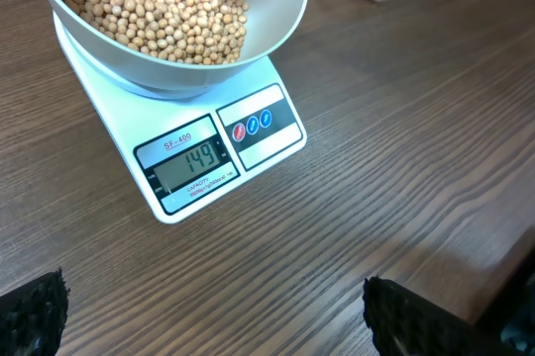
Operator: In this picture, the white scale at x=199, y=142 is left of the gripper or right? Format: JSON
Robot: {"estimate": "left"}
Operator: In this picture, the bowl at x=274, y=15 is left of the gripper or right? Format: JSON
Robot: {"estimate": "right"}
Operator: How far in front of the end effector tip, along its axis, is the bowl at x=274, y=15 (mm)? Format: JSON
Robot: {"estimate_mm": 181}
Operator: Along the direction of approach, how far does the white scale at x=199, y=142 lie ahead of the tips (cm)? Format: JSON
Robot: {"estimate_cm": 16.4}
